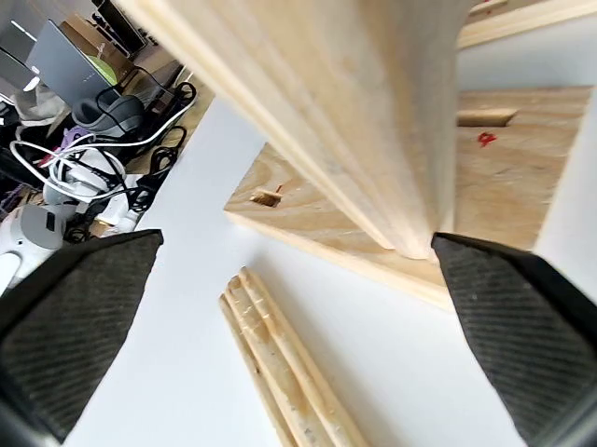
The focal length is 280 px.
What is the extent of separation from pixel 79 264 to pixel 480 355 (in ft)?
0.317

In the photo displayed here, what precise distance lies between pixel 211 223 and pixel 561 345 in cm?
30.8

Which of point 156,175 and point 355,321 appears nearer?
point 355,321

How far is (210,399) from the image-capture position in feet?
0.695

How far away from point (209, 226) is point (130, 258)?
0.815ft

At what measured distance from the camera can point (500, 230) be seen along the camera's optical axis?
0.140m

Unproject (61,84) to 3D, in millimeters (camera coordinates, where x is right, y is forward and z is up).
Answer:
(-615, 732, 384)

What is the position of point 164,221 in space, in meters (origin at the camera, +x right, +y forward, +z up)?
(-0.178, 0.383, 0.013)

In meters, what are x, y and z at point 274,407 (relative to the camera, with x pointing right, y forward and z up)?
(-0.013, 0.164, -0.103)

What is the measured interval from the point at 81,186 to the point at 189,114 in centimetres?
23.2

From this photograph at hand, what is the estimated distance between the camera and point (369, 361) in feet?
0.546

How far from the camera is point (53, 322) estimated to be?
53 millimetres

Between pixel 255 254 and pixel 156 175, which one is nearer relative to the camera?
pixel 255 254

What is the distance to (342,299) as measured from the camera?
0.636 ft

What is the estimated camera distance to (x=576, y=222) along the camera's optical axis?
0.141 meters

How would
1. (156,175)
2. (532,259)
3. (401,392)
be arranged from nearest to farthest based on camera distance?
(532,259) → (401,392) → (156,175)

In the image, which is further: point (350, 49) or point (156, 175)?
point (156, 175)

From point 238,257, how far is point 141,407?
0.151 meters

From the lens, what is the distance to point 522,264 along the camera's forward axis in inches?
2.41

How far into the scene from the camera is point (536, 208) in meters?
0.137

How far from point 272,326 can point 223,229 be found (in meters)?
0.146

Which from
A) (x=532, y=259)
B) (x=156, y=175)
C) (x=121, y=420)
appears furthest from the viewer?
(x=156, y=175)

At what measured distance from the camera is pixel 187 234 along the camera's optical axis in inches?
13.28
